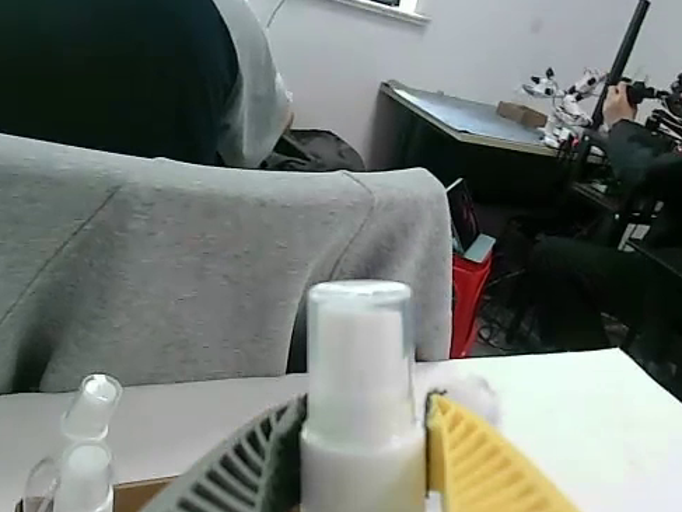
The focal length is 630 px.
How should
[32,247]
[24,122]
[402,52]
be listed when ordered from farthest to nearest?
[402,52]
[24,122]
[32,247]

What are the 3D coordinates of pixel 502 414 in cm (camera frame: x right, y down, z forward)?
(16.1, 15.8, 61.7)

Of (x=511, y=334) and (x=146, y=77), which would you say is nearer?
(x=146, y=77)

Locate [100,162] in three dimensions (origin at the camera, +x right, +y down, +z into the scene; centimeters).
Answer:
(-15.7, -6.1, 42.8)

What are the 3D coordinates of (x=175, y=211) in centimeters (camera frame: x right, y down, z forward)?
(-11.4, -3.1, 44.7)

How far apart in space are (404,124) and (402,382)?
2.69 metres

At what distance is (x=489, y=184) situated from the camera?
8.019ft

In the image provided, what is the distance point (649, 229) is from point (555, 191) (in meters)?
0.49

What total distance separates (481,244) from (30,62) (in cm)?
155.2

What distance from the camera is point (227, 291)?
506 millimetres

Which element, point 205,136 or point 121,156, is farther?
point 205,136

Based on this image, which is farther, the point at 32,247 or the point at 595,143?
the point at 595,143

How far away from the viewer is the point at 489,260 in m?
2.04

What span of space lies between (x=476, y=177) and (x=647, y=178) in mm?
766

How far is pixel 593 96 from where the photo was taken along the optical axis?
2392 mm

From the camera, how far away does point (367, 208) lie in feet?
1.74

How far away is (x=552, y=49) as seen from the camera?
2755 millimetres

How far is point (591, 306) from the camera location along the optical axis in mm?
1966

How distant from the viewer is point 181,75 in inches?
33.08

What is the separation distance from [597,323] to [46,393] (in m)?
1.81

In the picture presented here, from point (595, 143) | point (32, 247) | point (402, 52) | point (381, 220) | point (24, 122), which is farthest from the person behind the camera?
point (402, 52)

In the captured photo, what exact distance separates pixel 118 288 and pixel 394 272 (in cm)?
24.3

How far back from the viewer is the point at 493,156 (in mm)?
2380
